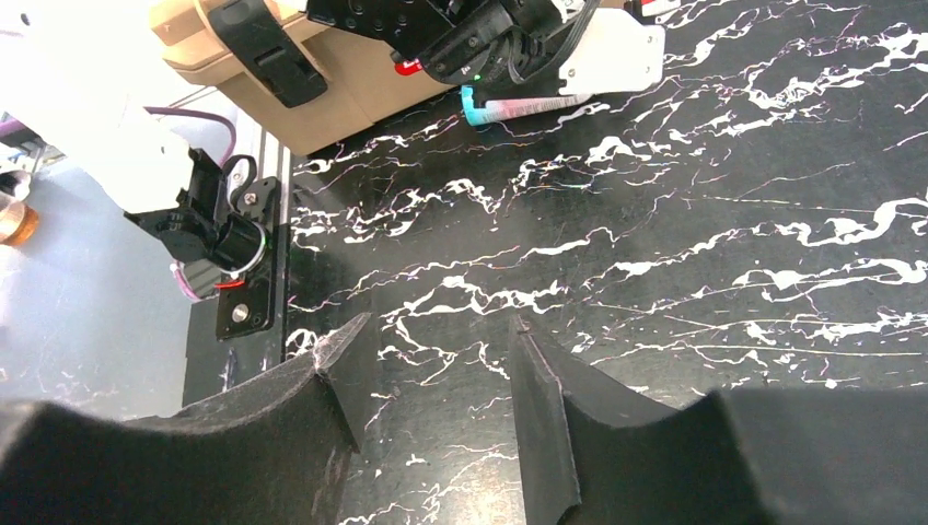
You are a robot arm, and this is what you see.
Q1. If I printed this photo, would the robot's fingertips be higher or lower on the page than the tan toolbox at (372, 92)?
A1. Lower.

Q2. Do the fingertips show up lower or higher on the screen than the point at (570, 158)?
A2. Lower.

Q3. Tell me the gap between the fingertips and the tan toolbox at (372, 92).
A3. Approx. 42.2 centimetres.

